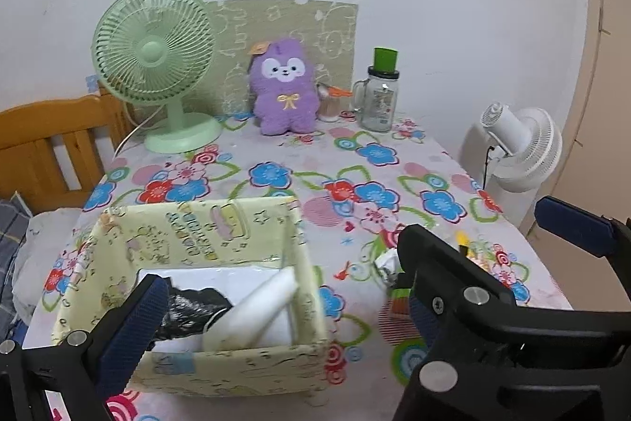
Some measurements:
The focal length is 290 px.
- front-most of the purple plush toy, the yellow cartoon-print fabric box: The yellow cartoon-print fabric box
- the purple plush toy span across: 129 mm
